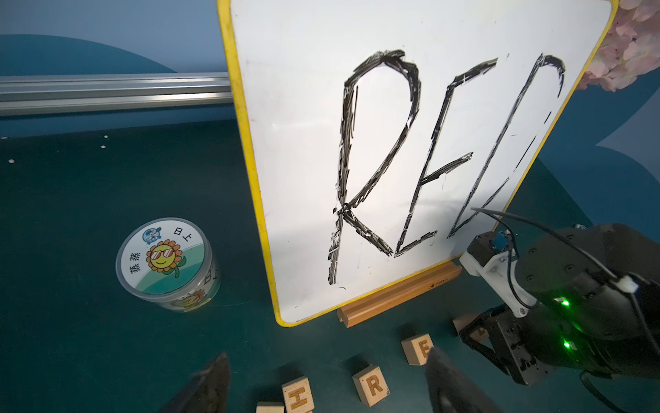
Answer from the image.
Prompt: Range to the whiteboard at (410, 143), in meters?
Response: 0.191 m

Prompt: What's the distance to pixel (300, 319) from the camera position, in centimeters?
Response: 25.9 cm

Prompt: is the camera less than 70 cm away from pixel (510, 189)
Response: yes

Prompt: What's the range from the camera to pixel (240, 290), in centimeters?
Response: 31.5 cm

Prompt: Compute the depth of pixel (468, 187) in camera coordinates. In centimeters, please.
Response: 26.1 cm

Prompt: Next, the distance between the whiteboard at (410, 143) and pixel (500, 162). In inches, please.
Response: 5.7 in

